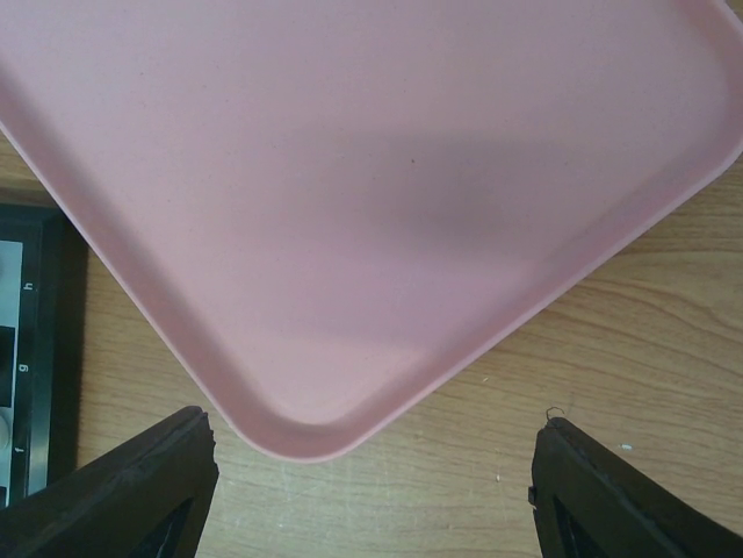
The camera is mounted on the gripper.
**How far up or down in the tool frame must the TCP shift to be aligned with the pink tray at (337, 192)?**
2.6 cm up

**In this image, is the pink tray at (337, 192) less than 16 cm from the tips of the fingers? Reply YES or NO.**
YES

